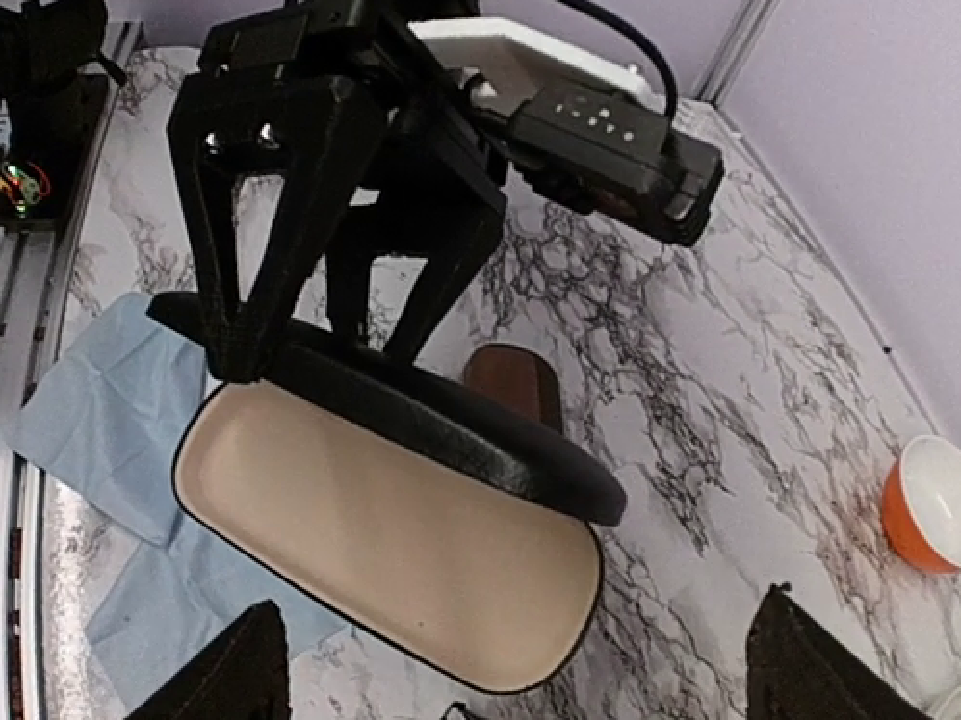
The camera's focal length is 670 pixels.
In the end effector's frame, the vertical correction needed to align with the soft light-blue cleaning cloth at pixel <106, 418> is 113 mm down.
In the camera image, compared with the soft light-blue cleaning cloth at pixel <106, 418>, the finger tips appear lower.
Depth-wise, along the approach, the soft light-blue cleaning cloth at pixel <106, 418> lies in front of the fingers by 207 mm.
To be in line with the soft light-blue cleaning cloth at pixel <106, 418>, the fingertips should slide 232 mm left.
